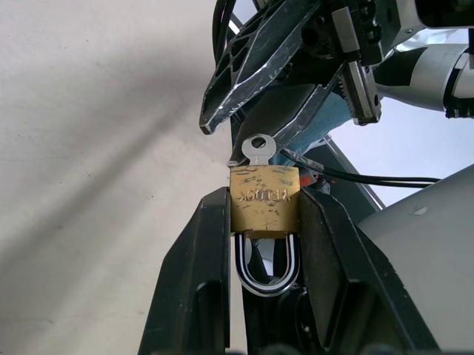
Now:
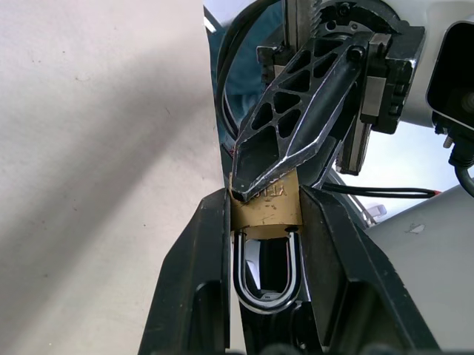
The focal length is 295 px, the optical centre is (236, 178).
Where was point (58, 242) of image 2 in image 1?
[73, 201]
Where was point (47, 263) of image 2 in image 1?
[62, 218]
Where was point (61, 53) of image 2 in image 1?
[84, 41]
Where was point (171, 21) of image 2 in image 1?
[189, 16]
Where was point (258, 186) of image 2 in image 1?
moved
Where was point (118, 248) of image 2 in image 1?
[126, 214]
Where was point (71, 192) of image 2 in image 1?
[86, 161]
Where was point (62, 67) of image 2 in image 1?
[85, 53]
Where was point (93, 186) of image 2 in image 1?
[107, 158]
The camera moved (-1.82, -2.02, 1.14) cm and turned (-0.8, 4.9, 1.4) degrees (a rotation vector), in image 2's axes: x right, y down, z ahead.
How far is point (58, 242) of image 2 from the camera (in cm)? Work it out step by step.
Same point in image 1: (73, 201)
Lens distortion: small
Without the rotation = (73, 201) rotated by (0.8, -4.9, -1.4) degrees = (39, 202)
Disparity in y = 202 - 242 = -40 px
Pixels from centre = 202 - 178 = 24 px
Depth = (focal length * move down - pixels from centre * move ahead) / disparity = (295 * (-2.02) - 24 * 1.14) / (-40) = (-595.9 - 27.36) / (-40) = -623.26 / (-40) = 15.6 cm
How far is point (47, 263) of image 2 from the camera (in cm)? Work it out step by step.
Same point in image 1: (62, 218)
Lens distortion: small
Without the rotation = (62, 218) rotated by (0.8, -4.9, -1.4) degrees = (28, 221)
Disparity in y = 221 - 263 = -42 px
Pixels from centre = 221 - 178 = 43 px
Depth = (focal length * move down - pixels from centre * move ahead) / disparity = (295 * (-2.02) - 43 * 1.14) / (-42) = (-595.9 - 49.02) / (-42) = -644.92 / (-42) = 15.4 cm
